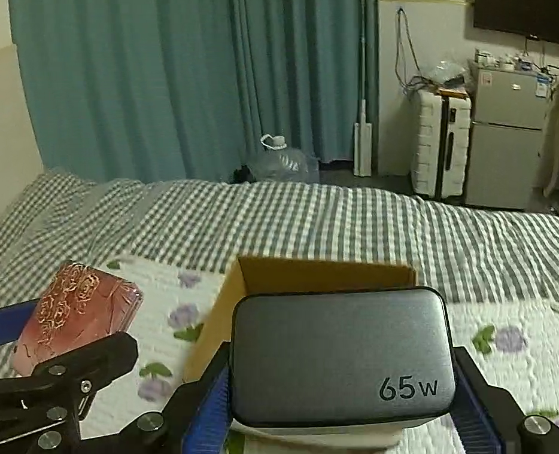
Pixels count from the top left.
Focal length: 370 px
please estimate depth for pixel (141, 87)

148 cm

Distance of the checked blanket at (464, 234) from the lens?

59 cm

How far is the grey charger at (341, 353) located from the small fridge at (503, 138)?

200 cm

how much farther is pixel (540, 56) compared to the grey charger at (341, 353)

152 cm

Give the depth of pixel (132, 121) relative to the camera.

148 cm

